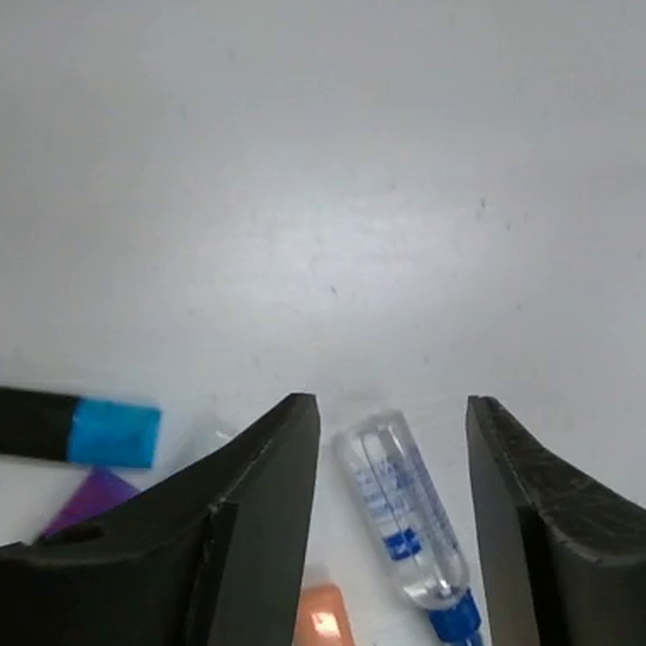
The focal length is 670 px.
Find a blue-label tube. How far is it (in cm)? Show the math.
Pixel: (411, 519)
Opposite edges: (384, 564), (454, 534)
Size in the image = √((454 − 384)² + (564 − 534)²) = 76 px
Physical size ≈ 3.7 cm
Depth = focal length × physical size / size in the image = 670 × 3.7 / 76 = 32.6 cm
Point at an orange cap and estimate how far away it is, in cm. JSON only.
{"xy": [324, 623], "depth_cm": 28.6}
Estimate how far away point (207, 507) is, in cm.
8.4
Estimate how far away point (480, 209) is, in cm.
34.9
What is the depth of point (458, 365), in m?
0.34
